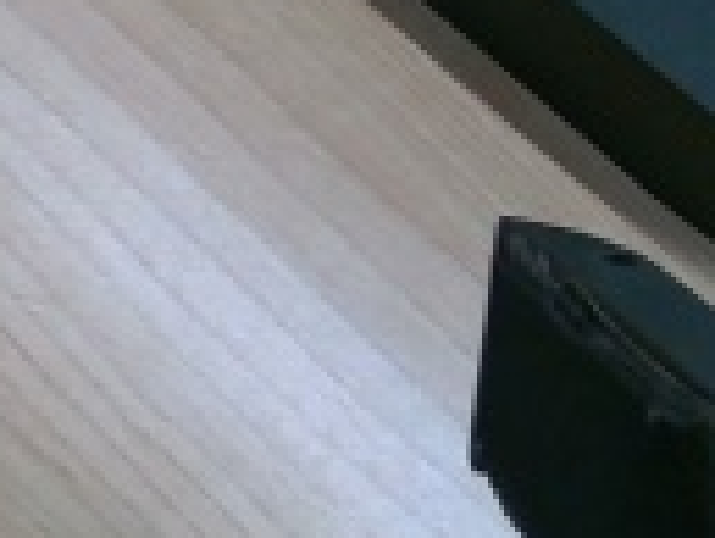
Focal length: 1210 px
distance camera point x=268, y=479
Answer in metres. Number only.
0.206
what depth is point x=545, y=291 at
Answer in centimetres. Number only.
9.2
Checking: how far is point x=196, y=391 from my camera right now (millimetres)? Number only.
207
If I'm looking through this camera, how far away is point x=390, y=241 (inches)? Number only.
8.8
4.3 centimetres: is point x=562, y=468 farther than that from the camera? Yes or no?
yes
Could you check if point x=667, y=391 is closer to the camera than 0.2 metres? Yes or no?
yes
